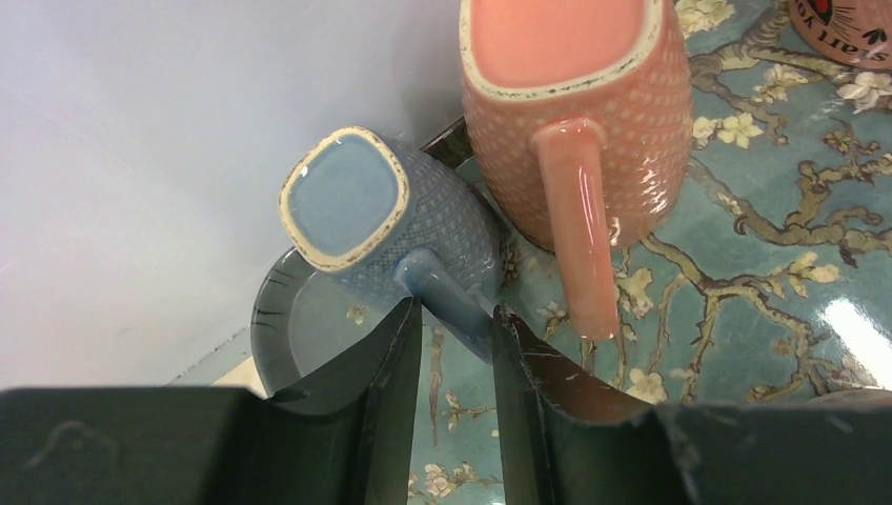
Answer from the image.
Operator: To hold on to the tray located at <757, 210> for as long as possible while panning, which way should the camera go, left or right? Return JSON.
Robot: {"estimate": "right"}
Operator: Consider two statements: the blue mug located at <348, 205> is to the right of the pink mug located at <573, 95>, and the blue mug located at <348, 205> is to the left of the pink mug located at <573, 95>. Which statement holds, the first claim or the second claim? Return JSON.
Robot: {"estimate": "the second claim"}
Operator: Counting objects from the left edge of the photo, would the blue mug located at <348, 205> be counted before the pink mug located at <573, 95>? Return JSON.
Robot: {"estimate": "yes"}
